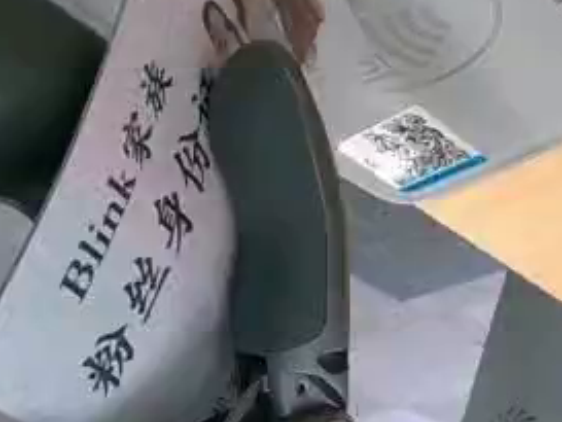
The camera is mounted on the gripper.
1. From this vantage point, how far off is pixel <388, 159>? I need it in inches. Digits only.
7.6
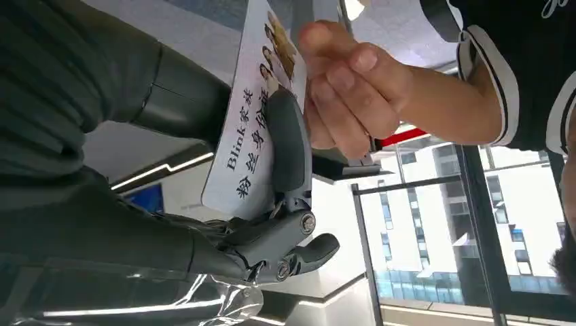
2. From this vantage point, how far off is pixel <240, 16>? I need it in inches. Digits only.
66.5
